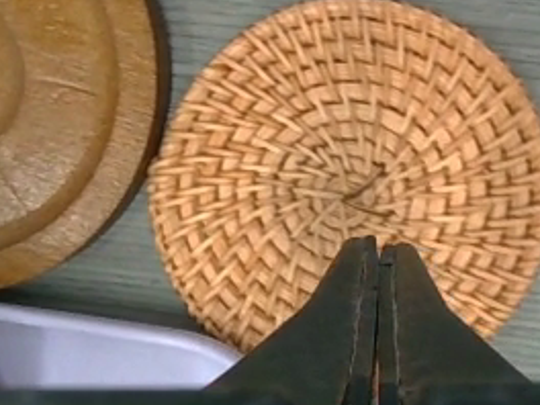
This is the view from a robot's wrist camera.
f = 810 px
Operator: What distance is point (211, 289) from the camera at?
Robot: 8.1 in
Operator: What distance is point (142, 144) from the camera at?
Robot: 7.8 in
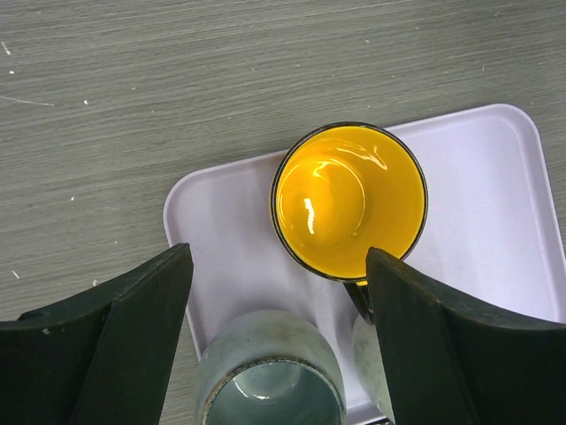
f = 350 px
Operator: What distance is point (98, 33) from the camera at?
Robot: 10.1 in
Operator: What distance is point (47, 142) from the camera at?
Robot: 10.0 in
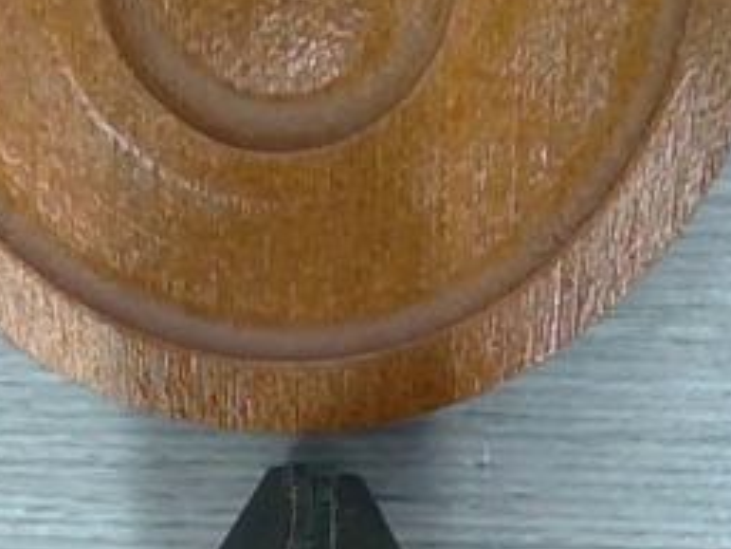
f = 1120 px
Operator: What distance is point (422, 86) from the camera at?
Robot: 5.0 in
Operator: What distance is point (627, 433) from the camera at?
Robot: 5.7 in
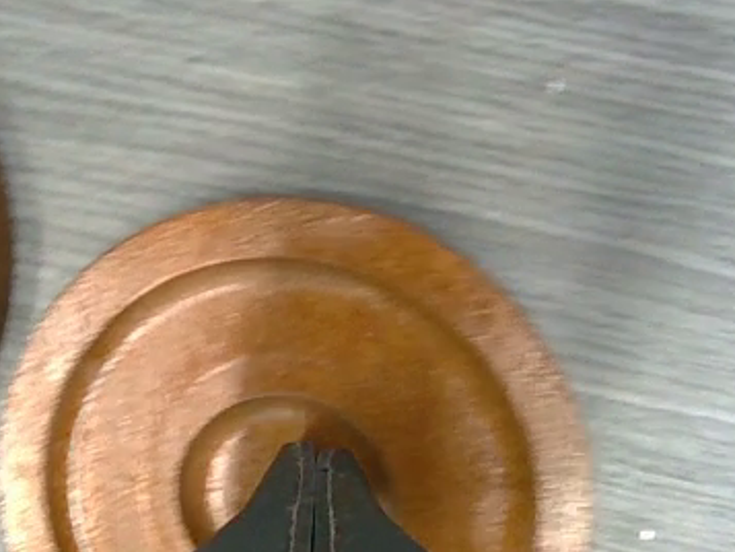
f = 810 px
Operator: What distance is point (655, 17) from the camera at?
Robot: 5.5 in
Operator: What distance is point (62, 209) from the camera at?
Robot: 6.0 in
